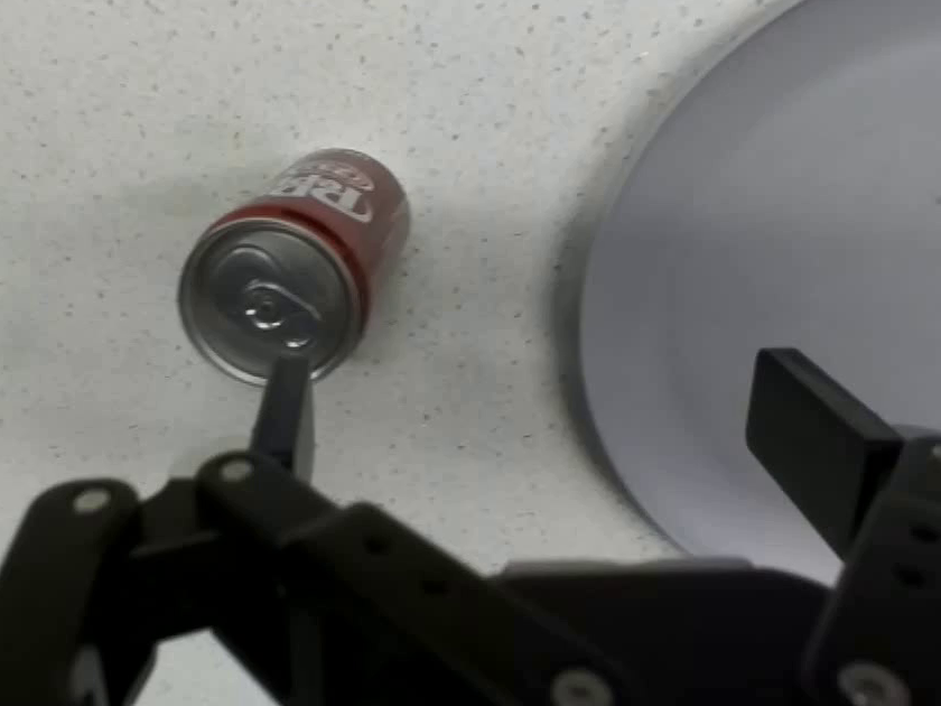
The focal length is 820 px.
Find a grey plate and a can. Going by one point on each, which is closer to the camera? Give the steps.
Grey plate: at (846, 220), depth ≈ 29.6 cm
Can: at (283, 272), depth ≈ 23.1 cm
Depths: 23.1 < 29.6
Closer to the camera: can
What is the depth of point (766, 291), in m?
0.310
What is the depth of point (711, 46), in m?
0.288
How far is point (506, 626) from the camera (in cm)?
7.6
